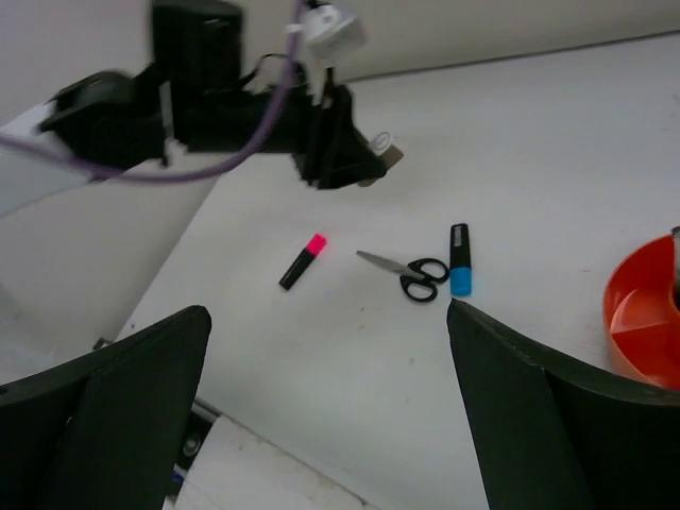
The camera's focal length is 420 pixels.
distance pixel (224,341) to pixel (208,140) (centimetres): 41.9
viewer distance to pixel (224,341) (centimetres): 68.5
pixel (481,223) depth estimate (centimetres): 56.1
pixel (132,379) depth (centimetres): 9.5
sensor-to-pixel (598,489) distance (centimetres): 6.5
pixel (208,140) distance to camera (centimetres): 34.7
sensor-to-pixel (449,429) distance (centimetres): 44.6
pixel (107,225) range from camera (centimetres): 84.2
